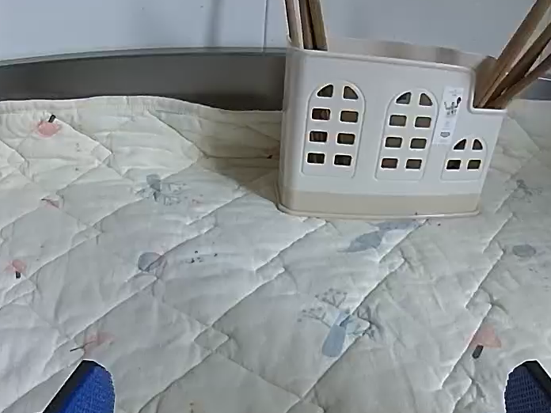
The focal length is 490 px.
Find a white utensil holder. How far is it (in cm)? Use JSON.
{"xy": [385, 135], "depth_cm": 38.7}
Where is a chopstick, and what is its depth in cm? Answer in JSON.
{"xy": [540, 6], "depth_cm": 29.5}
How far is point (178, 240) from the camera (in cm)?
37.1
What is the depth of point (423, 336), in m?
0.306
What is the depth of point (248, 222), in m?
0.402
